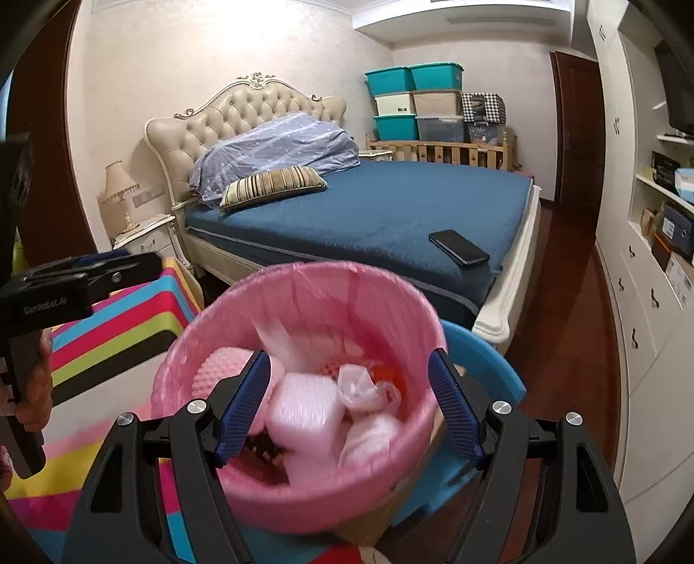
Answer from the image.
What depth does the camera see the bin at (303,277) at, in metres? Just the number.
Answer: 0.284
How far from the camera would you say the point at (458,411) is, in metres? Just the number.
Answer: 0.080
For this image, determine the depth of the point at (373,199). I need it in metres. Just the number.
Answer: 1.052
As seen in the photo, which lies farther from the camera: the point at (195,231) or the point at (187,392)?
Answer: point at (195,231)
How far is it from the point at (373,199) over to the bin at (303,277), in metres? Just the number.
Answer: 0.855
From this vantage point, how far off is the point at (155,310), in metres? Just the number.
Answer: 0.296
